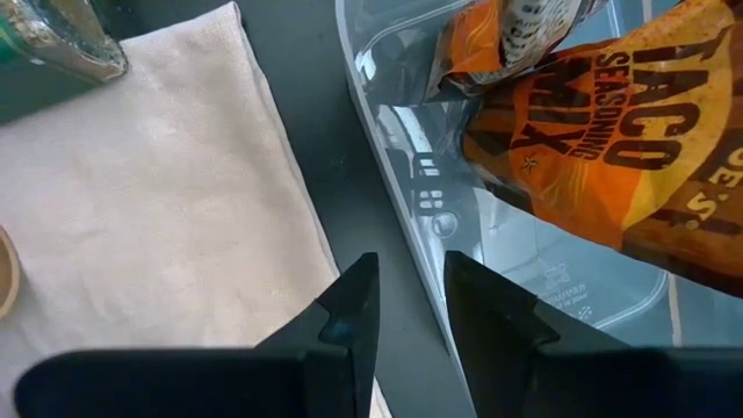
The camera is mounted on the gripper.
Sorting detections by x descending, would the beige cloth at x=158, y=218 come before or after an object sitting exactly at the image centre?
=> after
Would the left arm have the shorter reach to the beige cloth at x=158, y=218, if arms stood at the photo's left and right edges?
=> yes
